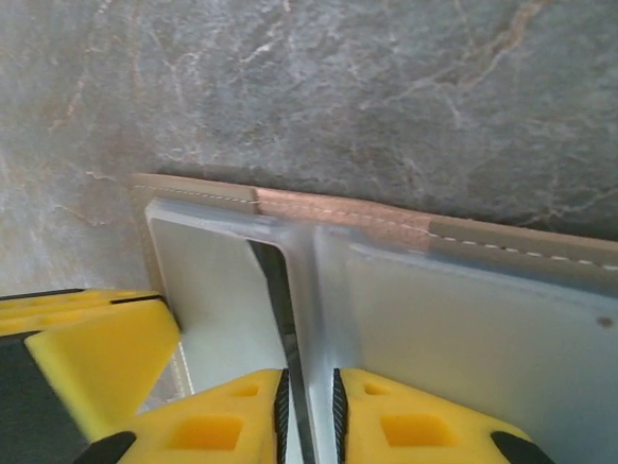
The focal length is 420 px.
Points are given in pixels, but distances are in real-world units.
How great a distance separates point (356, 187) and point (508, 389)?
44 millimetres

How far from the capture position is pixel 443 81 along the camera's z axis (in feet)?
0.21

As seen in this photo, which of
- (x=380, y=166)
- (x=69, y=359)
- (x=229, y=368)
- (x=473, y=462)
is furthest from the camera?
(x=229, y=368)

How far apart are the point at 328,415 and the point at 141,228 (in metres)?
0.09

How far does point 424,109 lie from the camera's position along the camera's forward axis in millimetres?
67

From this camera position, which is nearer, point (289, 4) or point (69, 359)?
point (289, 4)

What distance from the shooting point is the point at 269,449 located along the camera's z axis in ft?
0.21

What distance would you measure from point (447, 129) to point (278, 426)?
6.0 cm

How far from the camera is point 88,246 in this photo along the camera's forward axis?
194 mm

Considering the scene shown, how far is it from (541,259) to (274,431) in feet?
0.17

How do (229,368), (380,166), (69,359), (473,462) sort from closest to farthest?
(473,462), (380,166), (69,359), (229,368)

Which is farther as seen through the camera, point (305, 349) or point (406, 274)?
point (305, 349)

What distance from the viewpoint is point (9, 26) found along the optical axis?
0.545 feet

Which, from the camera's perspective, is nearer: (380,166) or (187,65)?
(380,166)

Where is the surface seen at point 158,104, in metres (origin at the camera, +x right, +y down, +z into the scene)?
(-0.042, -0.036, 0.116)

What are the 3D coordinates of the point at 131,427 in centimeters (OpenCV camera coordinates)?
(-2.8, 3.1, 6.4)

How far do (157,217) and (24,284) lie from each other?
0.27 metres

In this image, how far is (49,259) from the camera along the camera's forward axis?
0.816ft

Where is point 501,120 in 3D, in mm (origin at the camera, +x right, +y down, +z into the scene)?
(28, -16, 60)

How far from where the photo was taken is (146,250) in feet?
0.50

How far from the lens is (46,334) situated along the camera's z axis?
9.4 cm

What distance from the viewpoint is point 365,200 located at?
0.265ft

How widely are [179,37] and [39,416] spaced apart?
3.72 inches
